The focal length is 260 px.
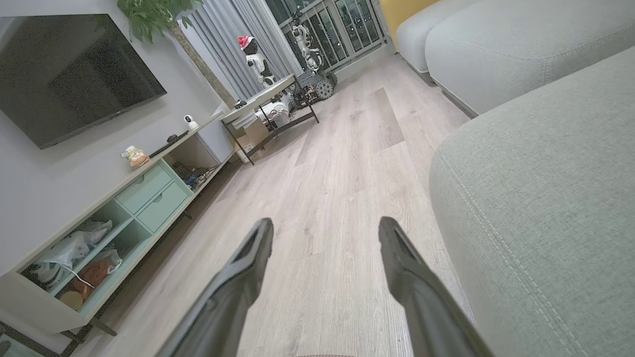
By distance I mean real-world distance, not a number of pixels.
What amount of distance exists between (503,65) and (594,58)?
188 mm

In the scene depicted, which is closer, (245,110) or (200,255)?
(200,255)

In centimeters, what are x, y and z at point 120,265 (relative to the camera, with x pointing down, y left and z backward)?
(47.3, 107.0, -144.4)

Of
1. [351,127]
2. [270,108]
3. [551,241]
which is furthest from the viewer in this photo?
[270,108]

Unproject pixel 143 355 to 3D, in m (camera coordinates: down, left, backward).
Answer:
(0.683, 0.672, -1.010)

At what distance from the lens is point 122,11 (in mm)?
2441

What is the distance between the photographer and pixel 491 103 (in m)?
0.757

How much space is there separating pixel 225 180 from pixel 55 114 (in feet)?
3.969

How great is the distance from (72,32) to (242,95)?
6.213ft

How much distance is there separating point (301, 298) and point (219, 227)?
3.257 feet

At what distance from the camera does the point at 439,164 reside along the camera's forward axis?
0.437m

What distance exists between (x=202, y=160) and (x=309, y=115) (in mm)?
1023

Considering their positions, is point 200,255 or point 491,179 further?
point 200,255

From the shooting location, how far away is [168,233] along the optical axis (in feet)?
6.866

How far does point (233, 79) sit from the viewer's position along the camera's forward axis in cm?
353.6

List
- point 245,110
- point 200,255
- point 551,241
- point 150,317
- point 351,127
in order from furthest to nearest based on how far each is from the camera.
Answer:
1. point 245,110
2. point 351,127
3. point 200,255
4. point 150,317
5. point 551,241

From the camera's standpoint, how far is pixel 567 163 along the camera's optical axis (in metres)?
0.280

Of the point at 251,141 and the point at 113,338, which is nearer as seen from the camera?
the point at 113,338

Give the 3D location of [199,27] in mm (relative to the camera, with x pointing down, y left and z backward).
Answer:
(-1866, 1456, -3313)

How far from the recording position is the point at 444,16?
1.513 metres

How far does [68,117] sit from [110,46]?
0.815 metres

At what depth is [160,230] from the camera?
1608 mm

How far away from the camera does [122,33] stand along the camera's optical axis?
7.342 ft
